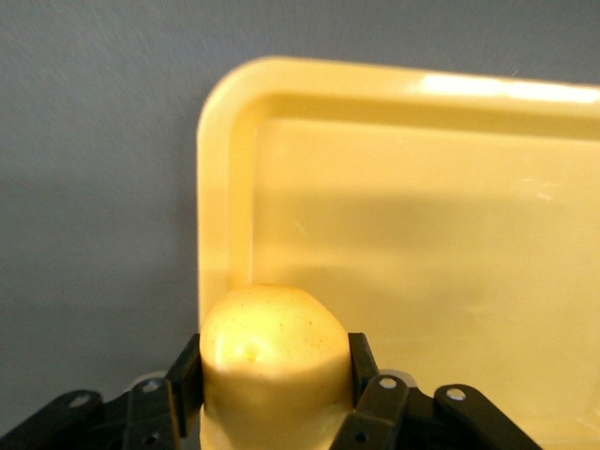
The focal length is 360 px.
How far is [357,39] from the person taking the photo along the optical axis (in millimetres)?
191

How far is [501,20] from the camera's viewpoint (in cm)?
19.7

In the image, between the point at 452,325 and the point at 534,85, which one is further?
the point at 452,325

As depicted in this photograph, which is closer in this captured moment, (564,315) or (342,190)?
(342,190)

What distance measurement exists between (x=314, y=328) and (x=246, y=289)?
31mm

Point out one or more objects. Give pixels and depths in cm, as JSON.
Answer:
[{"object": "yellow-tan potato", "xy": [267, 347], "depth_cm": 12.1}, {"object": "orange-yellow tray", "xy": [423, 216], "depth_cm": 21.7}]

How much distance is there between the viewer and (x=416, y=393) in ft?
0.381

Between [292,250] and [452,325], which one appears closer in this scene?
[292,250]

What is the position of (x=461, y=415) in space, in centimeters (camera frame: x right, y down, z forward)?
(4.2, 5.0, 9.6)

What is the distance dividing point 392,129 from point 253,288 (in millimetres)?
121

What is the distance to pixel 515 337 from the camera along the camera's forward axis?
24.5cm

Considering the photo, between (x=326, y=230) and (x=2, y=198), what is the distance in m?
0.175

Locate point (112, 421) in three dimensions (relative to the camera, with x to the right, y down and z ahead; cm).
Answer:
(-5.5, 5.6, 10.4)

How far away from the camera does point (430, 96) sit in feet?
0.584

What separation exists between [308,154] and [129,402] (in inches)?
5.63

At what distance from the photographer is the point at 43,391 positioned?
22.1cm

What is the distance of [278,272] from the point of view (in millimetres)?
214

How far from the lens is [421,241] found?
0.220 meters
